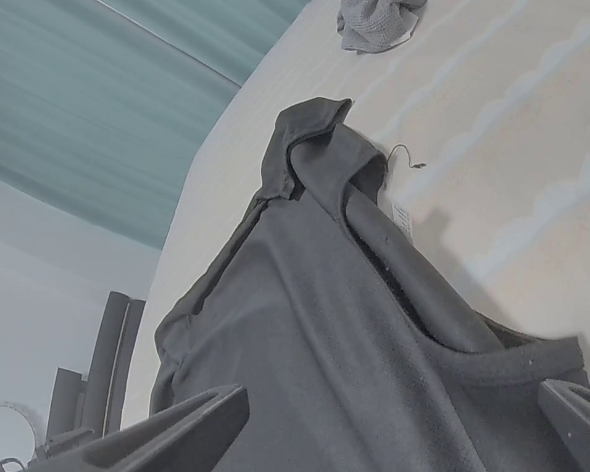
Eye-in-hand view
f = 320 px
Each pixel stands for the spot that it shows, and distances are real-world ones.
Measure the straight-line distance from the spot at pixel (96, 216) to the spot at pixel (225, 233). 2.437m
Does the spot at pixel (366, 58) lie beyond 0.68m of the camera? no
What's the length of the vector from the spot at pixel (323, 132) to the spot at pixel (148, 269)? 2.660m
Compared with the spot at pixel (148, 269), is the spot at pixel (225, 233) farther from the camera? no
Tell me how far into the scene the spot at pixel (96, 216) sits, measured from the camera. 2.451m
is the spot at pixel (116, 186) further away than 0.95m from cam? yes
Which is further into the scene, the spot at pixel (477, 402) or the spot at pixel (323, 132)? the spot at pixel (323, 132)
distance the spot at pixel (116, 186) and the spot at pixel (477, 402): 2.535m
